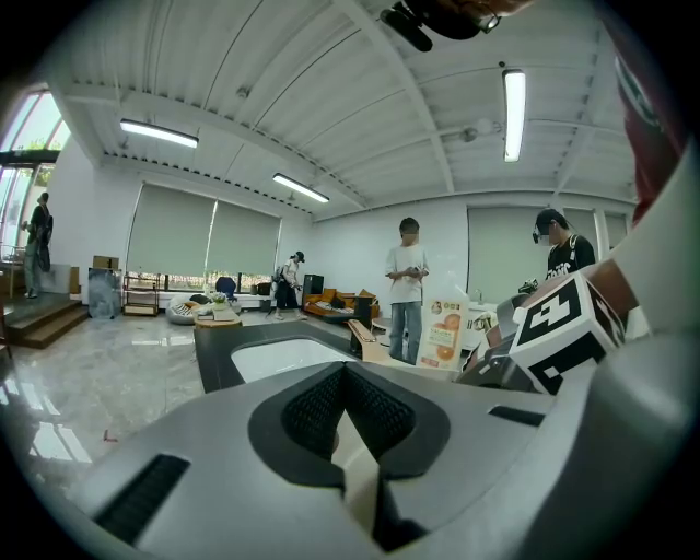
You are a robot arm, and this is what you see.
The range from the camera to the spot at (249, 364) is 0.38 m.
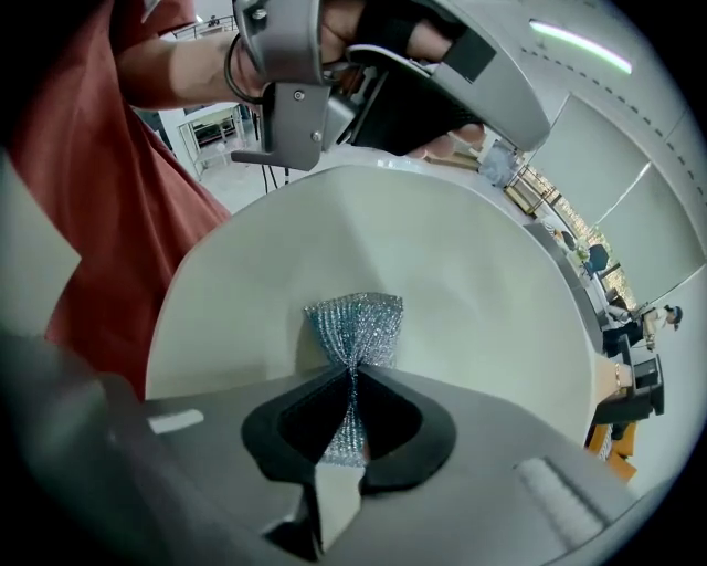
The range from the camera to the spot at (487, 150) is 2.44 m.
